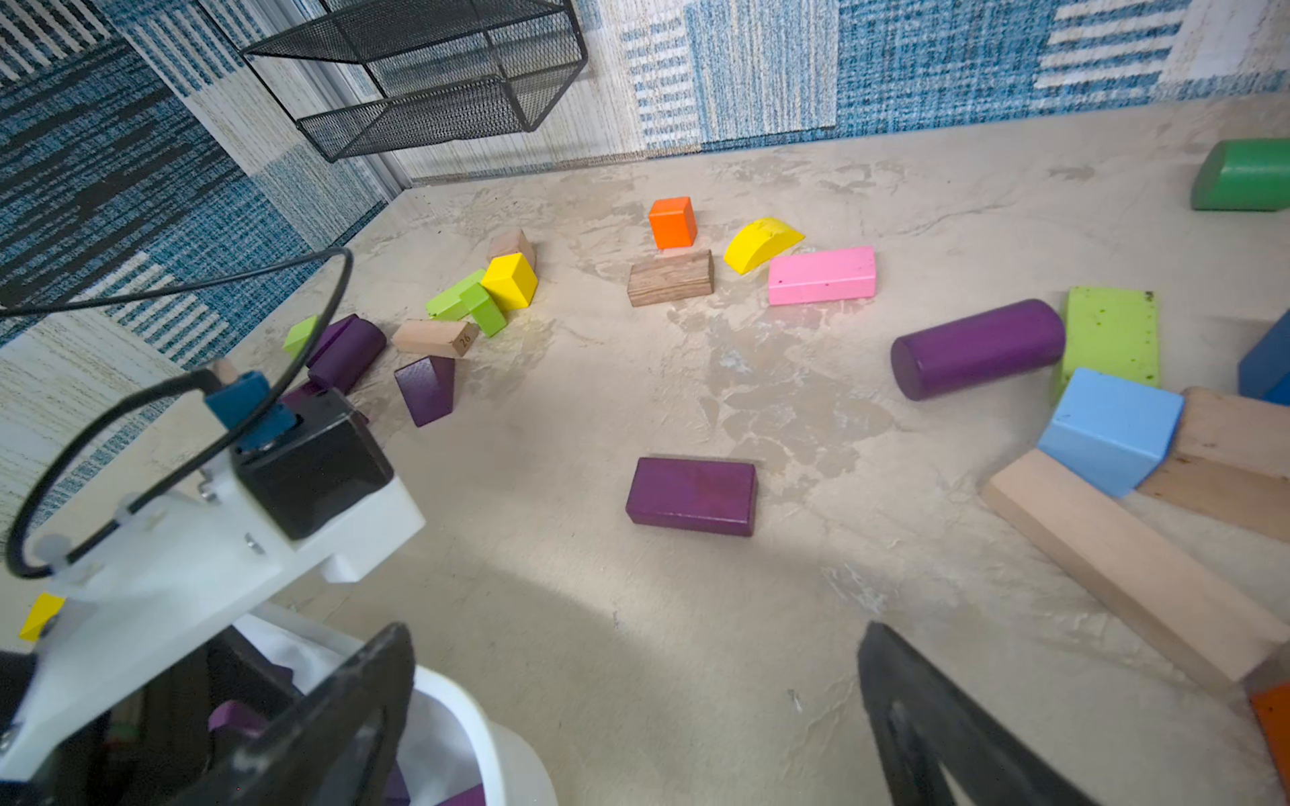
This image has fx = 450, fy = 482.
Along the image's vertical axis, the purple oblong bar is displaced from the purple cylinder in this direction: down.
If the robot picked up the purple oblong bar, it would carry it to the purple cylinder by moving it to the right in the frame.
